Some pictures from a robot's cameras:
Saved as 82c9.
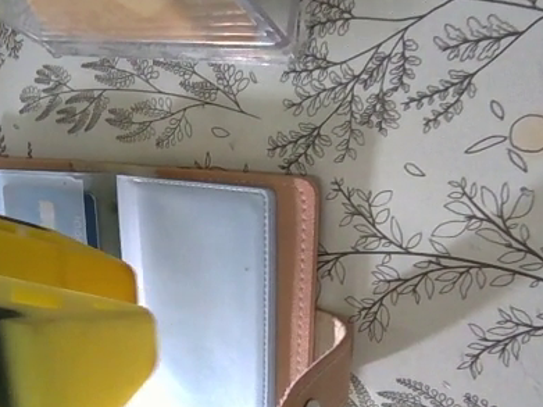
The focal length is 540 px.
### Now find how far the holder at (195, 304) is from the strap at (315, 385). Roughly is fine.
Roughly 6 centimetres in a straight line.

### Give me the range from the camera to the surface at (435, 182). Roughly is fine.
15 centimetres.

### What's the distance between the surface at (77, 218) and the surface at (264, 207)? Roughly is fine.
Around 8 centimetres, point to point.

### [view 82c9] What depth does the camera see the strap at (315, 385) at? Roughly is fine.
It's 13 centimetres away.

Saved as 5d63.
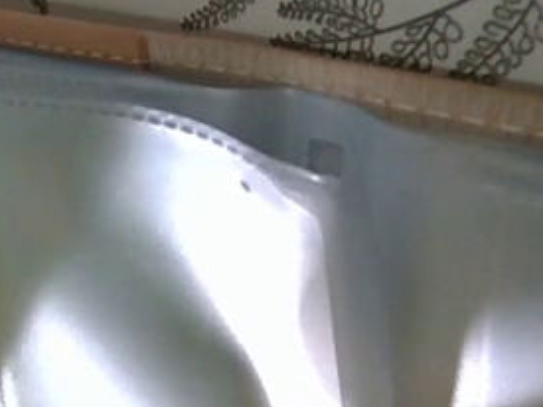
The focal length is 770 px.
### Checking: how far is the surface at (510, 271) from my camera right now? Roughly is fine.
Estimated at 7 centimetres.

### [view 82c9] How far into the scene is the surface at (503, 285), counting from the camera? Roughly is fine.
Roughly 14 centimetres from the viewpoint.

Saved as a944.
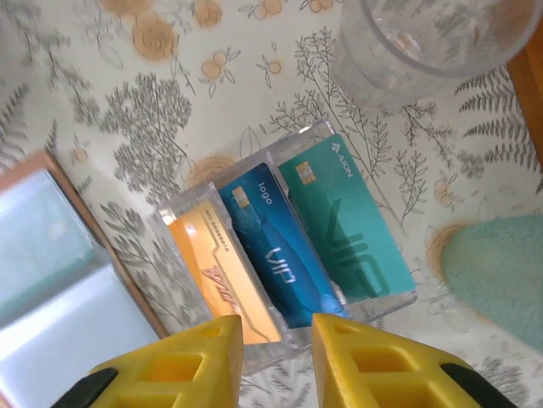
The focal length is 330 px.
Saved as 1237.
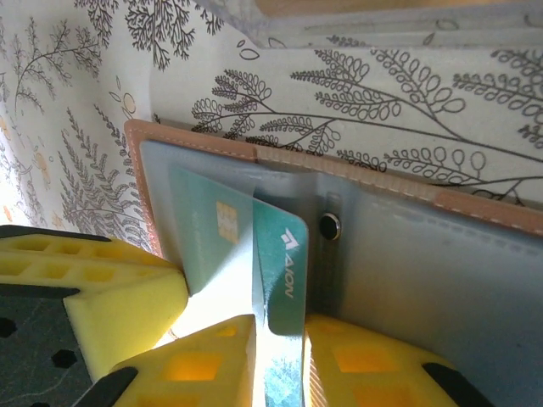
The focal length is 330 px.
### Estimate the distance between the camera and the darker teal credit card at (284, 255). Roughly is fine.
The depth is 8 centimetres.

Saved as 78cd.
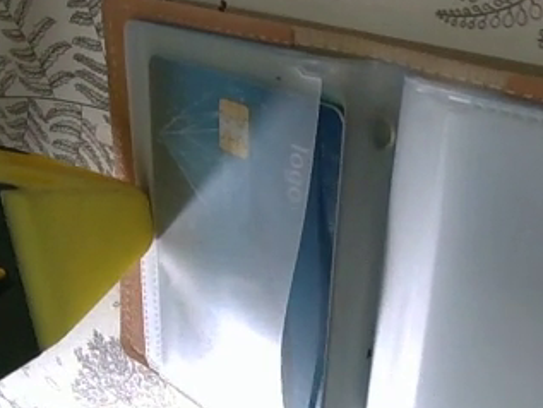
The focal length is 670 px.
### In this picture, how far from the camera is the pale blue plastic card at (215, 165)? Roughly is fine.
The camera is 15 centimetres from the pale blue plastic card at (215, 165).

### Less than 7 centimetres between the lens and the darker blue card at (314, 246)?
No.

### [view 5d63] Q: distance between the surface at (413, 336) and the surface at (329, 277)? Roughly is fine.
About 1 centimetre apart.

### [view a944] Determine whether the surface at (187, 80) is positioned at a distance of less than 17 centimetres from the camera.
No.

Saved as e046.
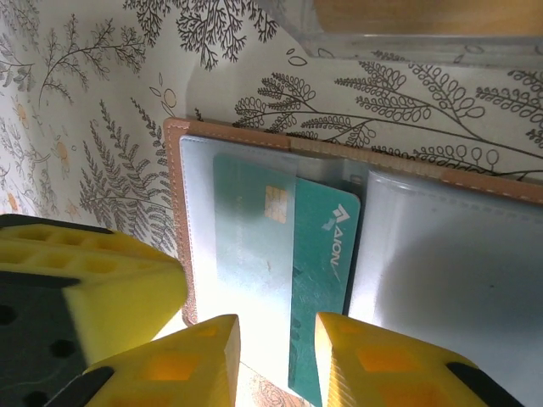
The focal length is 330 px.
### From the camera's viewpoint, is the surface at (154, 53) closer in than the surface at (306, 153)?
No.

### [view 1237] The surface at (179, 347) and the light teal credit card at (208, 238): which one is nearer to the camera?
It looks like the surface at (179, 347) is nearer.

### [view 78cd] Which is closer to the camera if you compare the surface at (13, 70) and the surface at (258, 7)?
The nearer one is the surface at (258, 7).

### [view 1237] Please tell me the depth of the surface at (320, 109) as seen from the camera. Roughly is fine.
7 centimetres, roughly.

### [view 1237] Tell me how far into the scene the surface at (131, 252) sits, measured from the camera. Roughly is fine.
12 centimetres or so.

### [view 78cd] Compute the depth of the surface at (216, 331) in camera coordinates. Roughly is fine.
Around 17 centimetres.

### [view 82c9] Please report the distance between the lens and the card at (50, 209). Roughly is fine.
Maybe 20 centimetres.

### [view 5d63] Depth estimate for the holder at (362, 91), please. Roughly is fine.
About 7 centimetres from the camera.

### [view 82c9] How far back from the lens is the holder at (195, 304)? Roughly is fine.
The holder at (195, 304) sits about 18 centimetres away.

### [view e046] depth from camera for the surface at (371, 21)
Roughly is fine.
Maybe 8 centimetres.

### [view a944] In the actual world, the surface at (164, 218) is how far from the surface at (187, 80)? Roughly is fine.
Roughly 9 centimetres.

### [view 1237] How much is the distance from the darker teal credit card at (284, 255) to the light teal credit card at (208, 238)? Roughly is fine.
Close to 3 centimetres.

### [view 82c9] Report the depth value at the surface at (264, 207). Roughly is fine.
It's 16 centimetres away.

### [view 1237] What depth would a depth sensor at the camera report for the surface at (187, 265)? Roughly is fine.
About 12 centimetres.

